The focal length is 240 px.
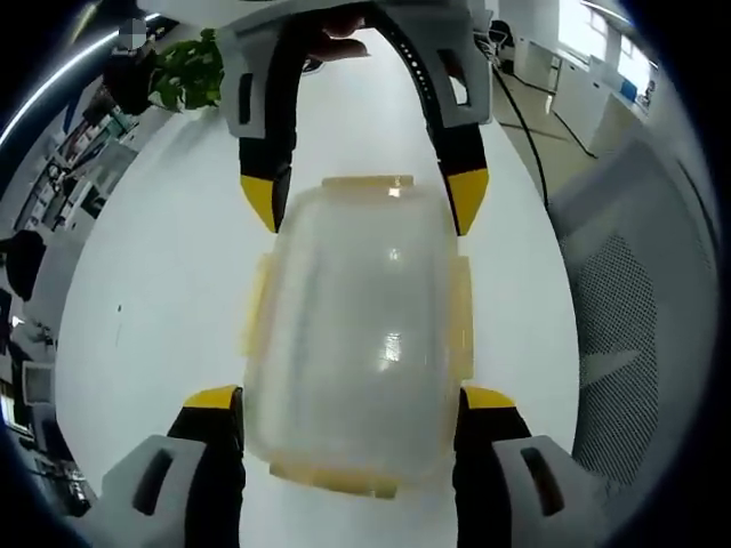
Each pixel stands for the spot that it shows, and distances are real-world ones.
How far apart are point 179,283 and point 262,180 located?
219 millimetres

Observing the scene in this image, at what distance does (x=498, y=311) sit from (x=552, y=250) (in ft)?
0.311

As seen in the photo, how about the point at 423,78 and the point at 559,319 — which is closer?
the point at 423,78

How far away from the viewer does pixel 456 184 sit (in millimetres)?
110

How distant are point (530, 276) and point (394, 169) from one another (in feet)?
0.597

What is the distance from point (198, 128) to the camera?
1.588 ft

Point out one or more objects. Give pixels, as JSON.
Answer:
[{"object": "container", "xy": [351, 331]}, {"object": "white desk", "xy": [147, 274]}]

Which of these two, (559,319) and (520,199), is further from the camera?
(520,199)

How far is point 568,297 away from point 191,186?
554mm

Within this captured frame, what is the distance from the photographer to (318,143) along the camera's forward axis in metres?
0.301

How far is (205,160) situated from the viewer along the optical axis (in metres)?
0.363

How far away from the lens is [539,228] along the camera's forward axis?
0.639 ft

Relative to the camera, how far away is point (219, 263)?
0.240m

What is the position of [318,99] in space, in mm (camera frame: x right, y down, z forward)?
(-85, -346, 375)

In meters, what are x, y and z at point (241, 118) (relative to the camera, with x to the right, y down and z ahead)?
(-0.061, -0.080, 0.092)

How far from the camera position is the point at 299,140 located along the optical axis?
0.313 metres

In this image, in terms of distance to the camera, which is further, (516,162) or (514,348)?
(516,162)

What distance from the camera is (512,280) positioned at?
180 mm
